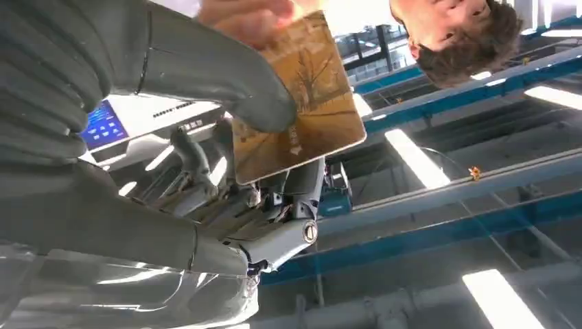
The camera is separated from the point at x=434, y=107 by four hundred eleven centimetres.
The point at x=462, y=90 lies at a distance from the point at x=434, y=107 of about forty-one centimetres.
The distance of the point at x=381, y=115 from the point at x=372, y=126 is about twenty-one centimetres.
The distance from the camera to the point at x=462, y=90 is three hundred ninety-eight centimetres.
The camera is separated from the point at x=372, y=126 by four hundred thirty-seven centimetres.
